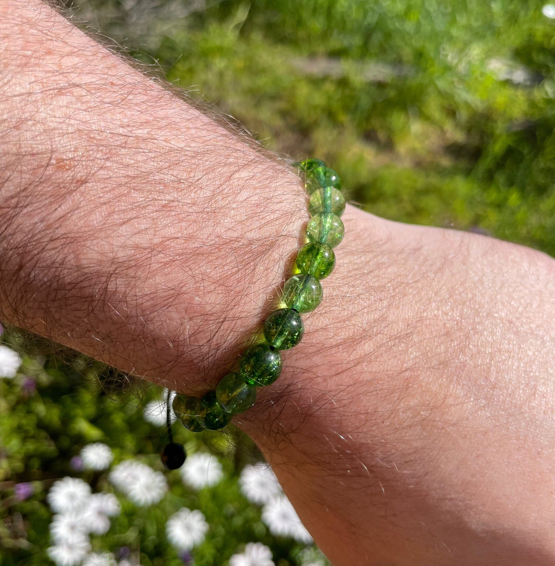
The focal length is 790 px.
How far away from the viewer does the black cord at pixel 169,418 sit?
163 mm
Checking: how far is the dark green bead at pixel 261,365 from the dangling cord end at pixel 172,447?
32 mm
